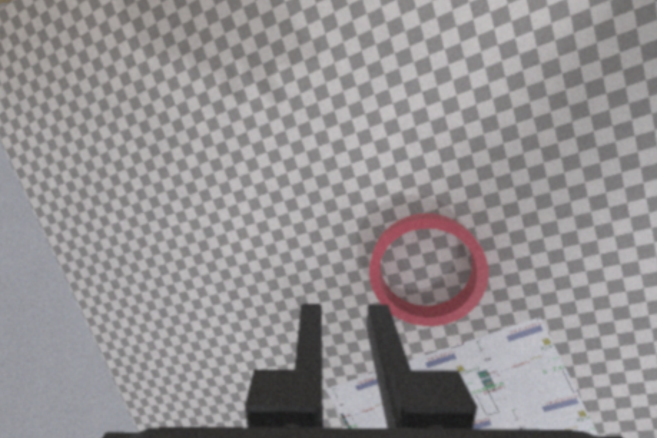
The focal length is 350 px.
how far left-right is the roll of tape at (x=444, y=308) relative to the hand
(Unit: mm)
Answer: Right: 96mm.
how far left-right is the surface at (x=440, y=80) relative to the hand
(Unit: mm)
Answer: Right: 81mm.
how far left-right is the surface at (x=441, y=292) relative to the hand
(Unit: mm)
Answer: Right: 97mm.
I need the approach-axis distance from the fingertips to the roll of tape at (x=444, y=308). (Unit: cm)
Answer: 13cm.
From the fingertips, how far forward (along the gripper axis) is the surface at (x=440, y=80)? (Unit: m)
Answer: 0.17m.
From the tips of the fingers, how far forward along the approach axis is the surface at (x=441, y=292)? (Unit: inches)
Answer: 6in.
